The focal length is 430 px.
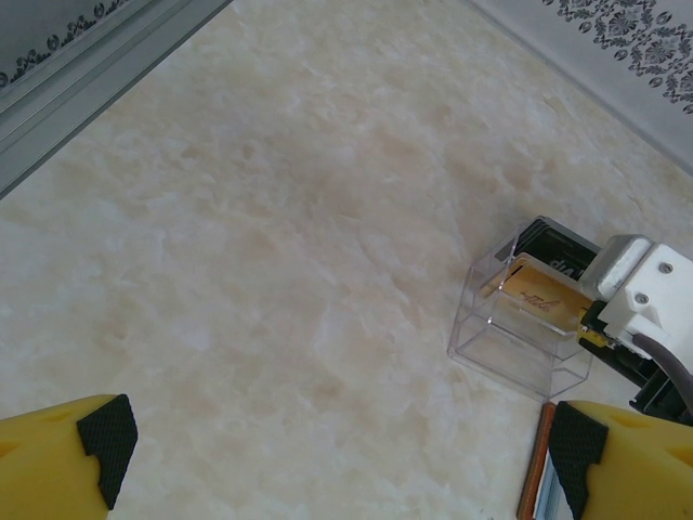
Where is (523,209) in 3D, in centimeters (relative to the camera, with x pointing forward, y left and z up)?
(45.5, -19.7, 5.8)

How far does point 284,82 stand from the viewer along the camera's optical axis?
0.409m

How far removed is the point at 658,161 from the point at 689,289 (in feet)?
1.481

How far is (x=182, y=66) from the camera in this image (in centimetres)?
37.8

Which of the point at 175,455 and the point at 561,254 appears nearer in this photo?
the point at 175,455

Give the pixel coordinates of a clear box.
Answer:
(515,348)

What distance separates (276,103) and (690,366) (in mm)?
363

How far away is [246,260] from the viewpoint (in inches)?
13.31

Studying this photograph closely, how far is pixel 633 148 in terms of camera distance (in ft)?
1.828

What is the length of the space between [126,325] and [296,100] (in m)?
0.252

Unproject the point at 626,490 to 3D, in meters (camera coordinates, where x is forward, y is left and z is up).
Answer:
(0.071, -0.048, -0.038)

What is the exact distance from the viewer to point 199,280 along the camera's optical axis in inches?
12.64

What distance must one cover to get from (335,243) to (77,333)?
202 millimetres

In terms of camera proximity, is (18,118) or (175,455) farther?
(18,118)

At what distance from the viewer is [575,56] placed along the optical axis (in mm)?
566

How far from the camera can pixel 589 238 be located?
47.3cm

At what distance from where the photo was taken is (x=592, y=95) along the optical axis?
57.1 cm

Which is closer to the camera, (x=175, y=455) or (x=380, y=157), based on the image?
(x=175, y=455)
